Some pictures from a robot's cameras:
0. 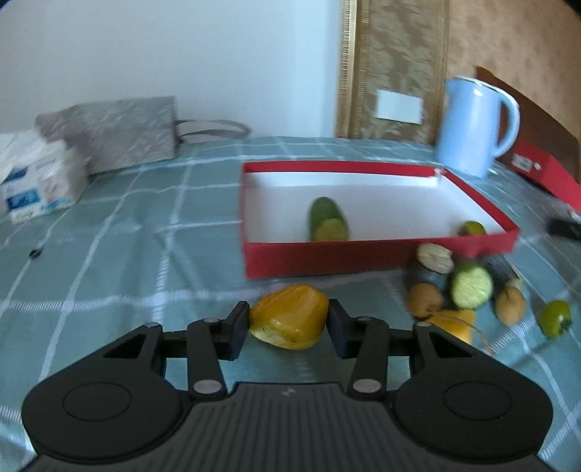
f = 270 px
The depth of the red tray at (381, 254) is 21 cm.
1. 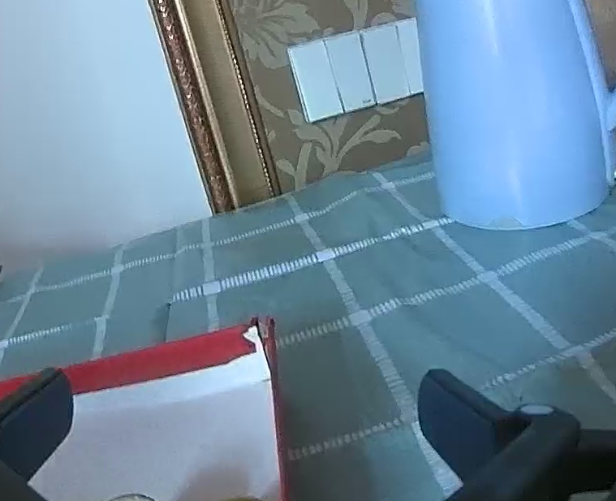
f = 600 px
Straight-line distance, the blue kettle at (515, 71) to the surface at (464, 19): 5 cm.
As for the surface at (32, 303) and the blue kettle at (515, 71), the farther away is the surface at (32, 303).
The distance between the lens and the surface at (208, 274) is 49 cm.
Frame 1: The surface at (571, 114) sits 41 cm from the camera.
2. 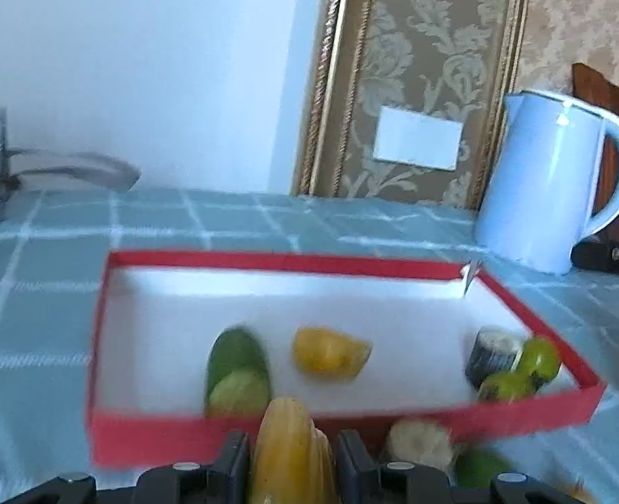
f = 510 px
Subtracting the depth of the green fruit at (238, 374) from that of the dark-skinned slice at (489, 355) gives 7 cm.
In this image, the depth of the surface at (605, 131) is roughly 60 cm.
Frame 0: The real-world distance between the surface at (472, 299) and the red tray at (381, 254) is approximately 8 cm.
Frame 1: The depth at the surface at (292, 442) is 28 cm.
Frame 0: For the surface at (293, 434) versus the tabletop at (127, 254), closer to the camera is the surface at (293, 434).
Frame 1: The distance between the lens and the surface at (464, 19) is 40 cm.
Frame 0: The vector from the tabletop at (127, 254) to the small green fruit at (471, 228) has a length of 34 cm.
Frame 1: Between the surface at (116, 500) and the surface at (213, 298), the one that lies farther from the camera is the surface at (213, 298).
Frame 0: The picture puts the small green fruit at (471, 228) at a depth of 24 cm.
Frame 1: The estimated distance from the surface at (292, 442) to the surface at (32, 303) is 34 cm.
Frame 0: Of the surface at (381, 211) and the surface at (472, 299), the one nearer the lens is the surface at (472, 299).
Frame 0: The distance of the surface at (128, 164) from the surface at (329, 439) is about 49 cm.
